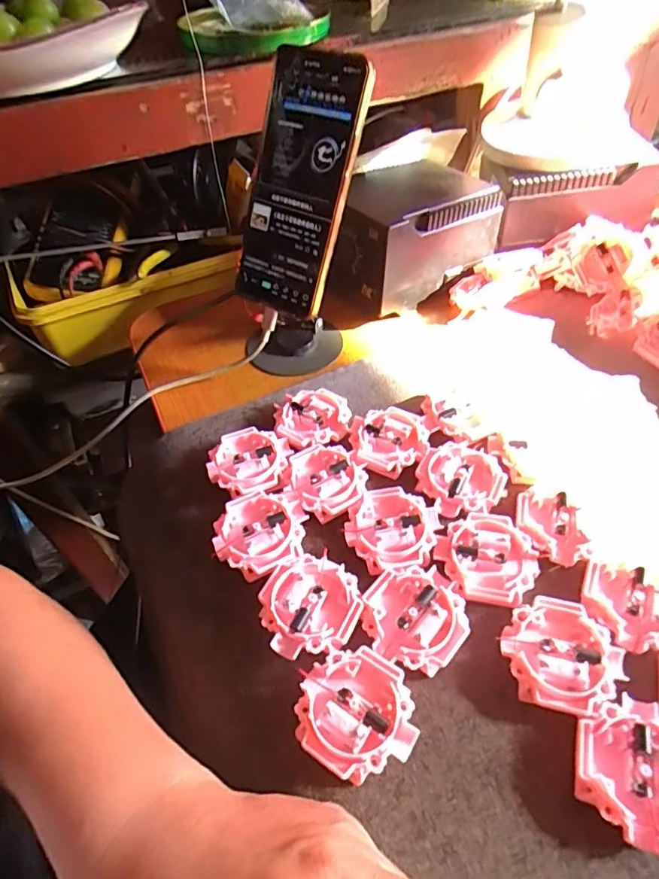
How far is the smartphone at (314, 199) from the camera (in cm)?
35.7
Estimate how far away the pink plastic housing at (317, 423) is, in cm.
36.8
